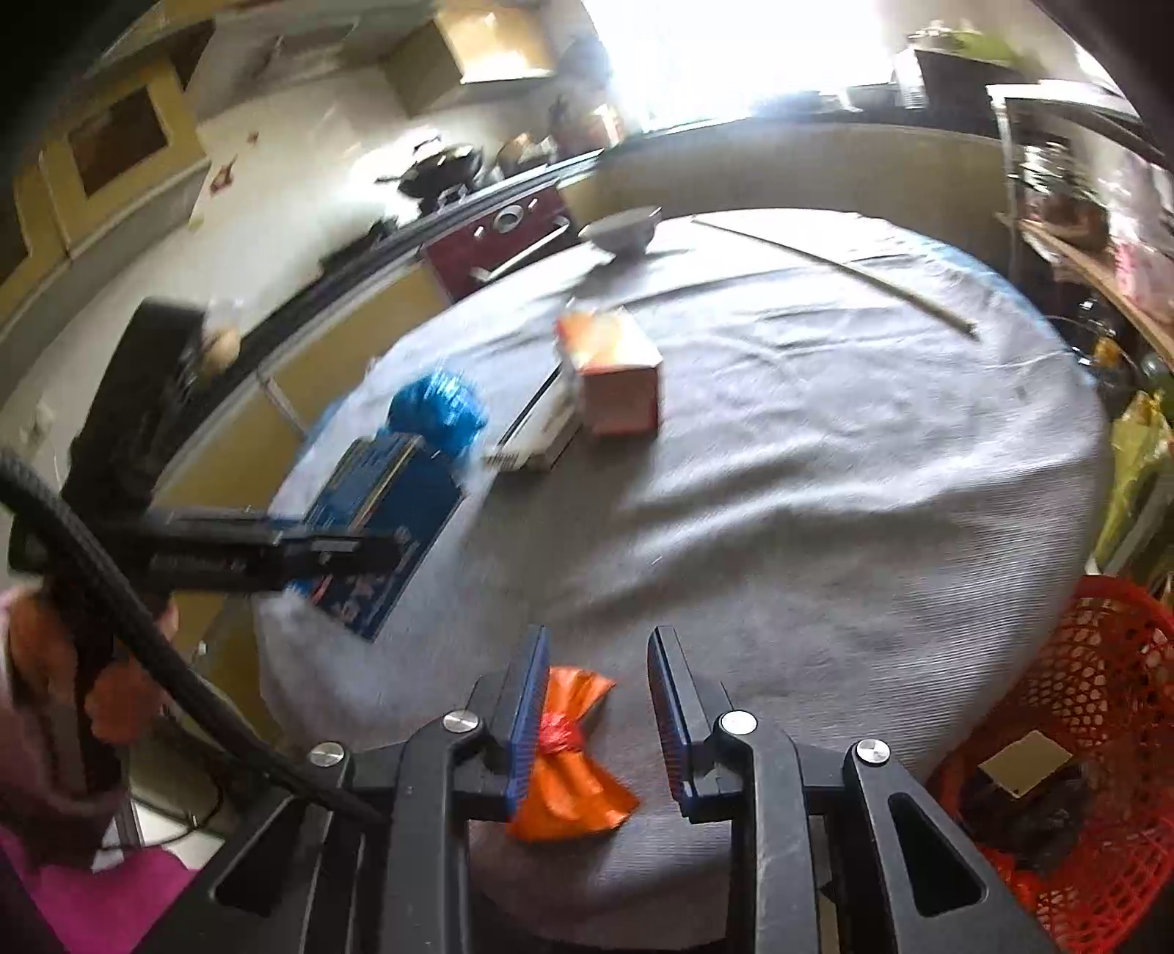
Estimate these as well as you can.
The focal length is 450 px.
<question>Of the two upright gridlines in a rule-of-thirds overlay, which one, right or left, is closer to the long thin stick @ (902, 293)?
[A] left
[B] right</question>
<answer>B</answer>
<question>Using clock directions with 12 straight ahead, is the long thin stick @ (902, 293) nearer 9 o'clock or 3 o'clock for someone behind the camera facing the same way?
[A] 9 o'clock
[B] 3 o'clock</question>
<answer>B</answer>
